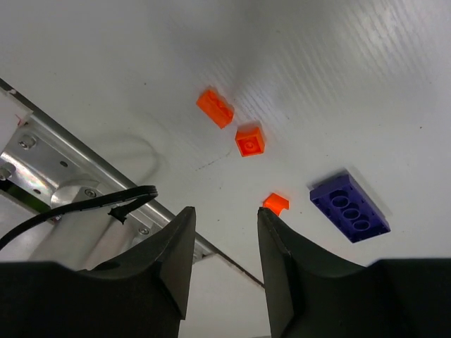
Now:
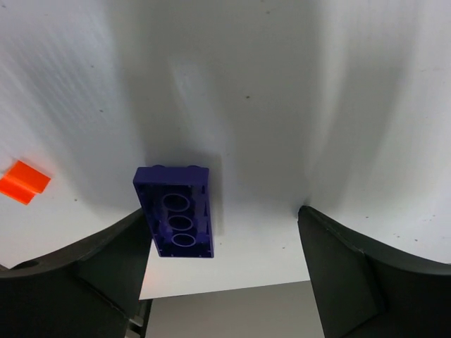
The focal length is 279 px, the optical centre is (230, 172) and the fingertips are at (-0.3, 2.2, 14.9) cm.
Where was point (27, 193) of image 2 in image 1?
[276, 211]
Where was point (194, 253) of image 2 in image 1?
[374, 232]
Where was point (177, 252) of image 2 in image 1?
[362, 236]
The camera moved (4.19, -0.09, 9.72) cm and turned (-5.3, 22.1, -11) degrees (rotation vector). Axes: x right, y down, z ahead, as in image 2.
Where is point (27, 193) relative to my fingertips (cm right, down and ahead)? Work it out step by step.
Same point in image 1: (276, 211)
Lens distortion: small
Without the rotation = (276, 211) rotated by (5.3, -22.1, 11) degrees = (162, 183)
Shift in x = 162 − 27 = 135 px
Pixels from centre = 162 − 230 = -68 px
Depth = (focal length × move right − pixels from centre × move ahead) / shift = (279 × 4.19 − (-68) × 9.72) / 135 = (1169.01 − (-660.96)) / 135 = 1829.97 / 135 = 13.6 cm
Right of the camera ≈ -10.1 cm
Down from the camera ≈ 1.0 cm
From the fingertips = (right, down, depth) − fingertips = (-10.1, 1.0, 13.6) − (-0.3, 2.2, 14.9) = (-9.8, -1.2, -1.3) cm
Between the fingers? no
